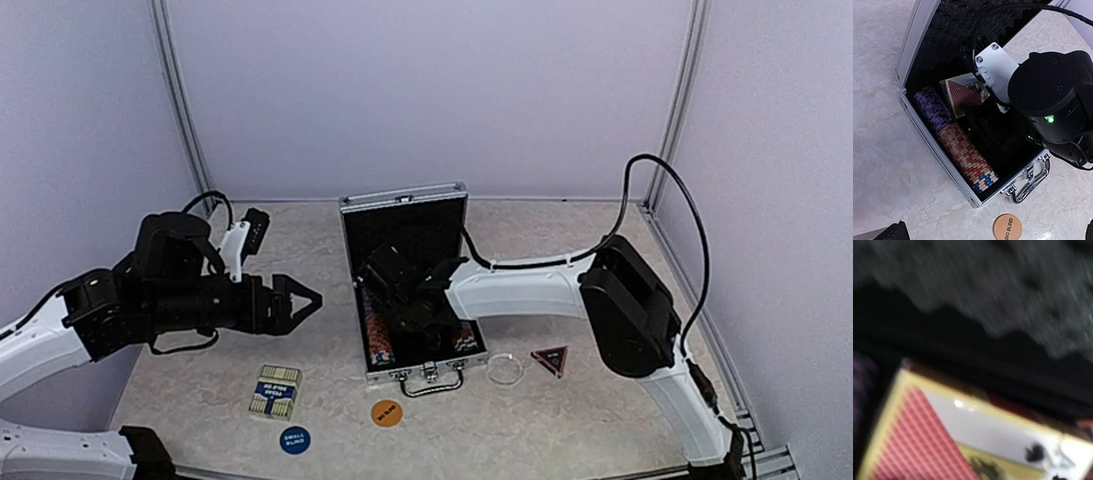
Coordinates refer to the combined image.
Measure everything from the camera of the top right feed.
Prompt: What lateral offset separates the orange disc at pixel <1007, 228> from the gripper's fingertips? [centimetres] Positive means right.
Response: 2.0

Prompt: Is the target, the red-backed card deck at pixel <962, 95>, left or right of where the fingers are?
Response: left

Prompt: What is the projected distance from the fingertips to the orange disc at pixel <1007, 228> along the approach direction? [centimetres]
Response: 15.0

